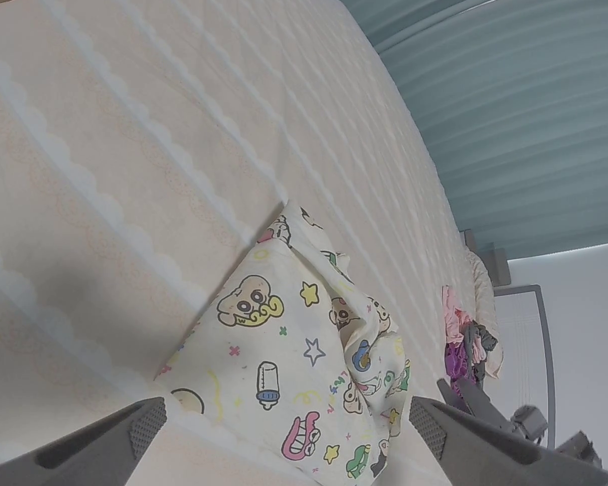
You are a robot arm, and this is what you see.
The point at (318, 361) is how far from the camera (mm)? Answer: 214 mm
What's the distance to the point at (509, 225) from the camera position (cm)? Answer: 164.9 cm
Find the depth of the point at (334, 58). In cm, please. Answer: 56.0 cm
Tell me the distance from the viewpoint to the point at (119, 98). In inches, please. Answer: 6.7 in
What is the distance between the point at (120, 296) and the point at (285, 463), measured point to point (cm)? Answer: 20.9 cm
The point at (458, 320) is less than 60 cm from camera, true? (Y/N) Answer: N
